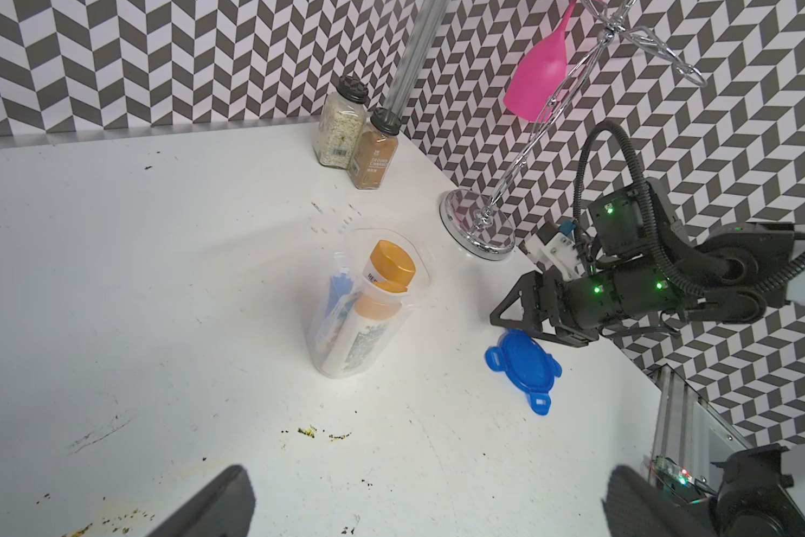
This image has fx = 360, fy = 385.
The left/right displacement of the blue toothbrush near <339, 289> relative to the tool tip is 0.059 metres left.
The side of the gripper that the gold-capped white tube near <389, 264> is on is the left.
In the gripper's forward direction, the gap from the tips to the blue toothbrush near <339, 289> measures 0.195 metres.
For the fingertips to be even with the gold-capped white tube near <389, 264>, the arm must advance 0.208 metres.
